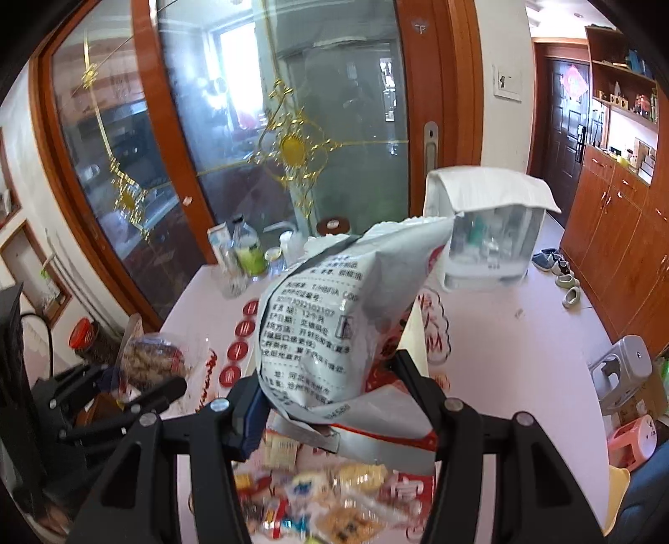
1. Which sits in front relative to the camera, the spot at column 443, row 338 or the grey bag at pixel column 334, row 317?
The grey bag at pixel column 334, row 317, it seems.
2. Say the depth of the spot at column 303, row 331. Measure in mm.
It's about 83 millimeters away.
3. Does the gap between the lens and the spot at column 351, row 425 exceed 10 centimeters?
Nope
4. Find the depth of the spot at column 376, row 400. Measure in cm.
About 7.8 centimeters.
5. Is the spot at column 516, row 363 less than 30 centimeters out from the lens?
Nope
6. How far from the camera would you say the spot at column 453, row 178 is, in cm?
Estimated at 42.8 centimeters.
